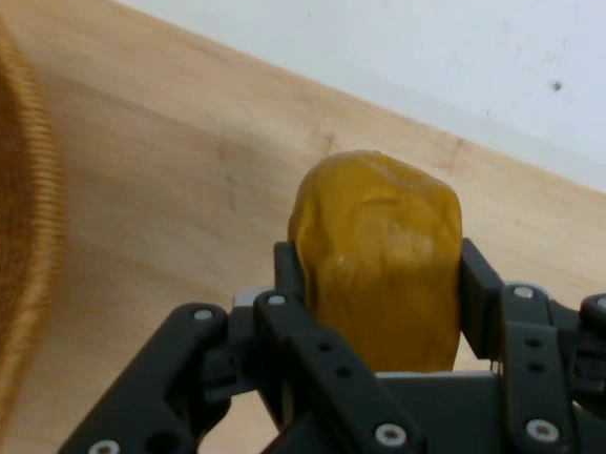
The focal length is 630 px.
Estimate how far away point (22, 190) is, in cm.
29.6
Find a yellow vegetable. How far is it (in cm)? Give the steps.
Pixel: (380, 253)
Opposite edges: (298, 258), (459, 263)
Span in pixels = sqrt((459 - 298)**2 + (263 - 258)**2) = 161 px
Real span ~ 4.4 cm
Depth = focal length * real span / span in pixels = 630 * 4.4 / 161 = 17.2 cm
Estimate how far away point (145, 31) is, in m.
0.321
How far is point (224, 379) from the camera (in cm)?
13.7
